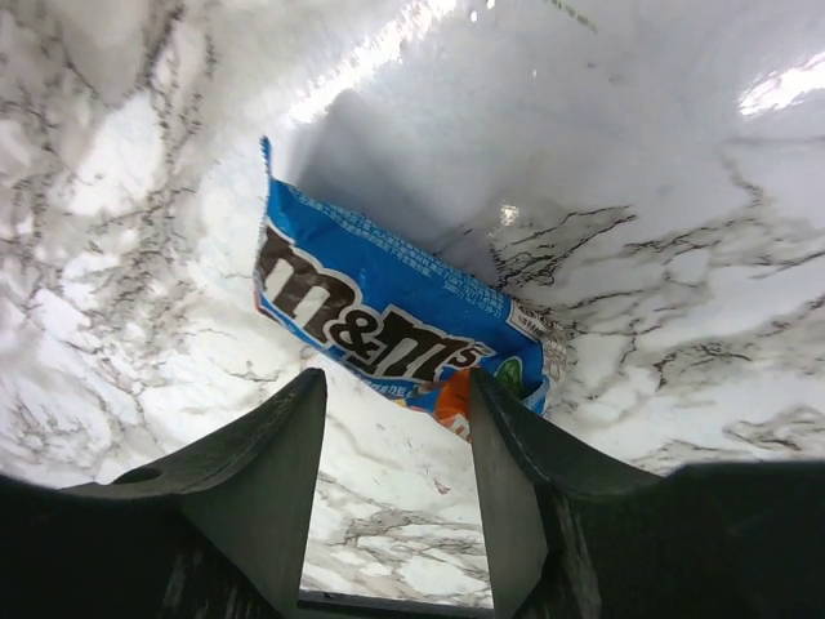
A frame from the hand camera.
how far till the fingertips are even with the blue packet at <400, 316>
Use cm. 0.6
